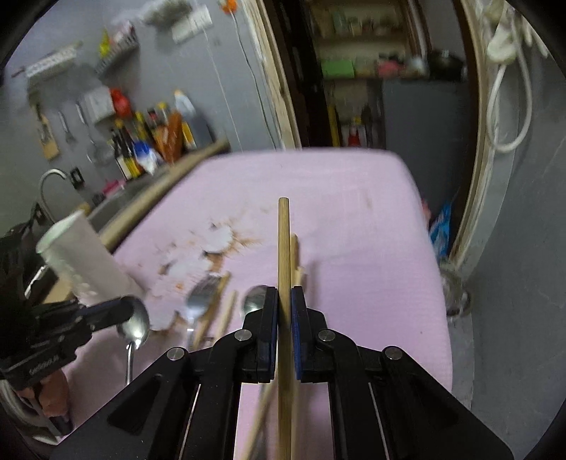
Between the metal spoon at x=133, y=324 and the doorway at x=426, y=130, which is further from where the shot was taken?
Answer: The doorway, it's more distant.
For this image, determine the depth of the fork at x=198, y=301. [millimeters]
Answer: About 188 millimeters.
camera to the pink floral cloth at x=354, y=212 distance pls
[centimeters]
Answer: Estimated at 24.6 centimeters.
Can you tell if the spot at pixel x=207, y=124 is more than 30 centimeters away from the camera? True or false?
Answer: true
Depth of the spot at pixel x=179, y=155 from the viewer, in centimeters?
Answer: The depth is 70.1 centimeters.
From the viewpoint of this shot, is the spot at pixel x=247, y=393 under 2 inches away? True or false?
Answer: false
